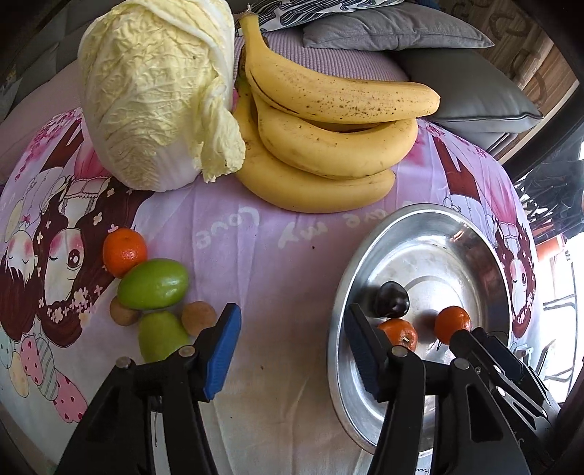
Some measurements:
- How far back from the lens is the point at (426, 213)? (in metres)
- 0.173 m.
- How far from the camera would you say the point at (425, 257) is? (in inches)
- 7.6 in.
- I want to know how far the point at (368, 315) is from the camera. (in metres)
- 0.170 m.
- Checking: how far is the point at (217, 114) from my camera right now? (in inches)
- 3.6 in.
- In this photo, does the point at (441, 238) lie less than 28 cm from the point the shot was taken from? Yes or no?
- Yes.
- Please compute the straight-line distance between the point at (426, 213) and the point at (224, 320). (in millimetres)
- 182 mm.
